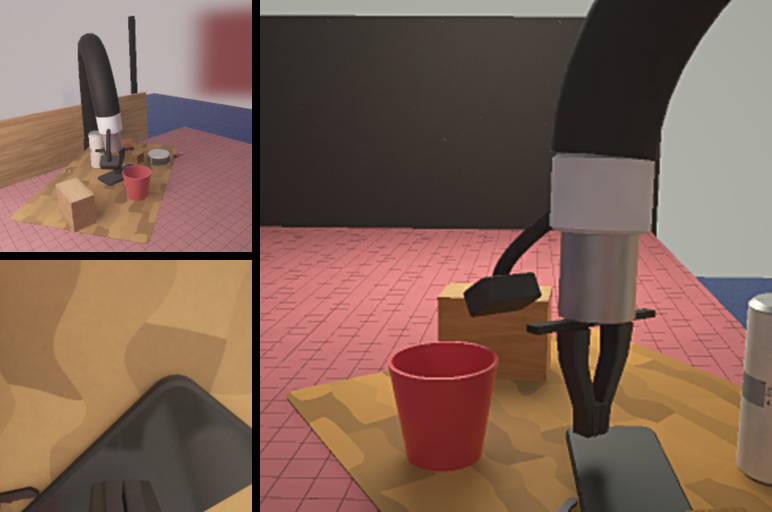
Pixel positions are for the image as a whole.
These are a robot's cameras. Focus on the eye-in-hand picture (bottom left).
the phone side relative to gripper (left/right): right
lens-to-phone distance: 12 cm
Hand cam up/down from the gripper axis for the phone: up
